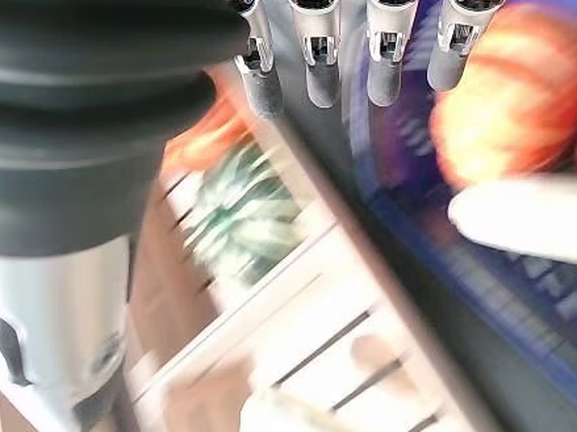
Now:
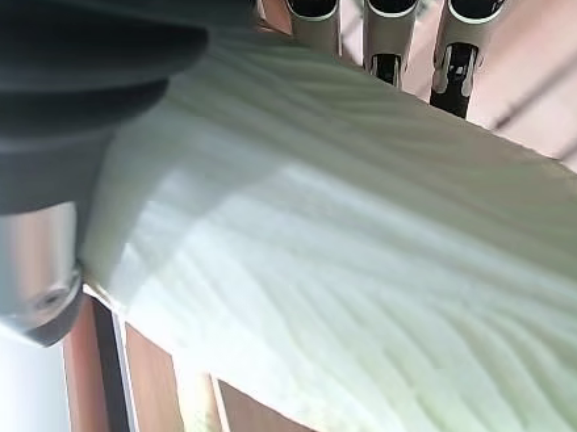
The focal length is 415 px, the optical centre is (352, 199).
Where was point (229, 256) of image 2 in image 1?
out of view
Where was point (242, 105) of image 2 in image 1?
out of view
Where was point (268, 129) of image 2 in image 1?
out of view
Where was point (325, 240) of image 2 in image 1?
out of view
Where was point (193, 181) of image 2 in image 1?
out of view
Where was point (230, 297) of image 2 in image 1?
out of view
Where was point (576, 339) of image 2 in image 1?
out of view
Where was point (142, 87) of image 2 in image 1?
on the gripper
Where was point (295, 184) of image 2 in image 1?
out of view
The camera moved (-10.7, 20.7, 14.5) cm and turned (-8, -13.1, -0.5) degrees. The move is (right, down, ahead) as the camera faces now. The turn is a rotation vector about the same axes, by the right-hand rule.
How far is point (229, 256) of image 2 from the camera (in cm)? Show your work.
Same point in image 1: out of view, so can't triangulate
Depth: about 8.2 cm
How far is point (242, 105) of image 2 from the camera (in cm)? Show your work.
Same point in image 1: out of view, so can't triangulate
Depth: about 8.6 cm
